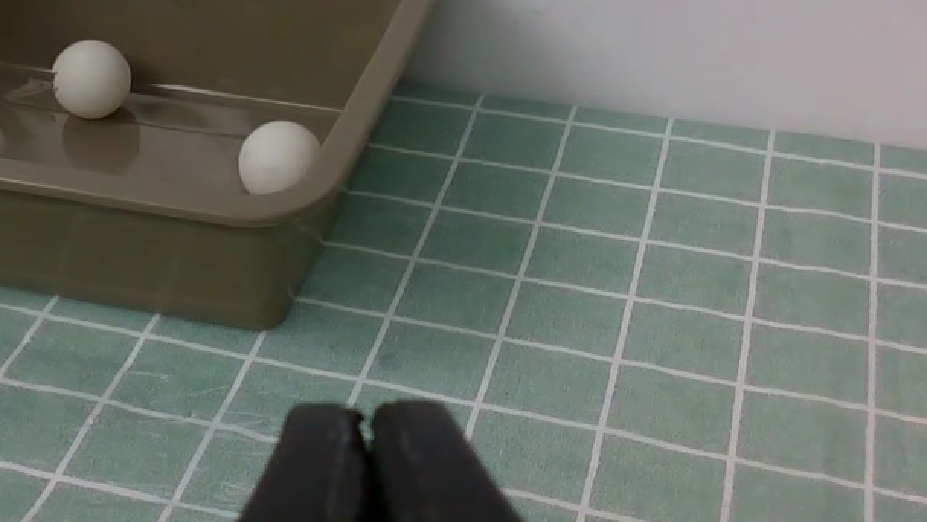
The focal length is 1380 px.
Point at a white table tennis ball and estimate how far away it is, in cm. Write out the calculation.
Position in the image: (92, 67)
Edge pixels: (91, 40), (91, 118)
Size in the image = 118 − 40 = 78 px
True size ≈ 4.0 cm
Depth = focal length × true size / size in the image = 1380 × 4.0 / 78 = 70.8 cm
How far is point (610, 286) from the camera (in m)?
0.61
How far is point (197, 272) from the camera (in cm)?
56.7
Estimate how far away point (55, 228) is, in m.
0.57
